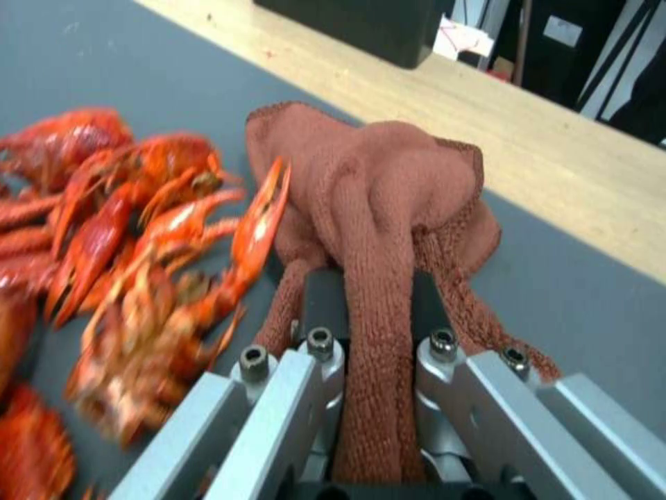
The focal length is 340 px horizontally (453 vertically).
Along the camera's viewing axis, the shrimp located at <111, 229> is 14 cm out.
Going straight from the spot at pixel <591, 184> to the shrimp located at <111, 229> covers 35 cm.
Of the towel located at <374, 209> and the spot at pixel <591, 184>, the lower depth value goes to the towel located at <374, 209>.
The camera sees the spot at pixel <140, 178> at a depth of 15 cm.
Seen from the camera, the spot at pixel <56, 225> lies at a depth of 14 cm.
